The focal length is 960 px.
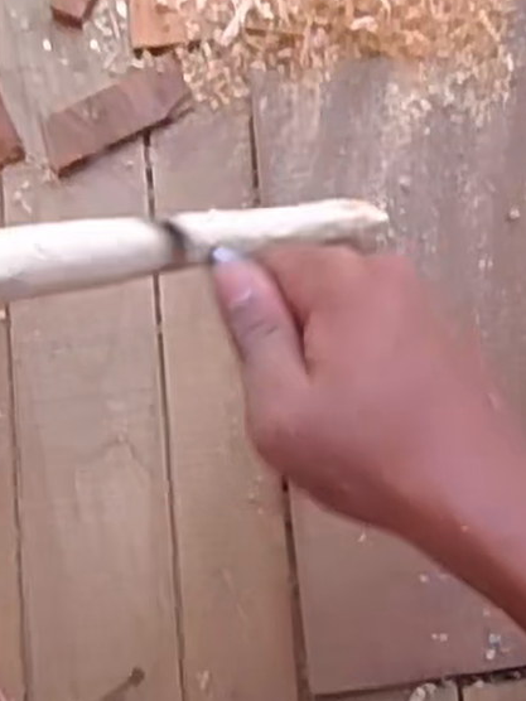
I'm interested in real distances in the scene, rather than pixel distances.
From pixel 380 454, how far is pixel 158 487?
26.4 cm

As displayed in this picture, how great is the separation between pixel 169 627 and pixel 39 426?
0.138 m

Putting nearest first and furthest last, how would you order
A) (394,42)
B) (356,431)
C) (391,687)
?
(356,431) → (391,687) → (394,42)

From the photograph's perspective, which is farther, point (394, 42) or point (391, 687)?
point (394, 42)

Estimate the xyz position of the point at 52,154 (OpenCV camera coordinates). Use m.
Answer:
(-0.122, -0.113, 0.599)

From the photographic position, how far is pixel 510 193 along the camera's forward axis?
1.822 ft

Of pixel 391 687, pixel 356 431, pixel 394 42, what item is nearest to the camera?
pixel 356 431

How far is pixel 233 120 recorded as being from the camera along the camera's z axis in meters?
0.594

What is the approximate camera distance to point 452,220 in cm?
55.6

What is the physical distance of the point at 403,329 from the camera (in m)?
0.319

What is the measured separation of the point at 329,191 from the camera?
0.569m

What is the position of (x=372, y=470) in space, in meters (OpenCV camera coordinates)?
(0.035, 0.039, 0.304)

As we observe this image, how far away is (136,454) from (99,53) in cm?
24.4

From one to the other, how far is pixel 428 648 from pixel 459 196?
0.258 metres

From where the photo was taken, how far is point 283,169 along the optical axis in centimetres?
58.1

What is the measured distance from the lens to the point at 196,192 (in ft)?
1.930

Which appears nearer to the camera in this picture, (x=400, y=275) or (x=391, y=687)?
(x=400, y=275)

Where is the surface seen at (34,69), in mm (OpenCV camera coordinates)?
(-134, -165, 614)

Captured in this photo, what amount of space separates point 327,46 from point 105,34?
136 millimetres

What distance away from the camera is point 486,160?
56.2 cm

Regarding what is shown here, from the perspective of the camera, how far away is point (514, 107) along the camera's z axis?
0.566 m

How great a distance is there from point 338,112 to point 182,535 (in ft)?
0.858
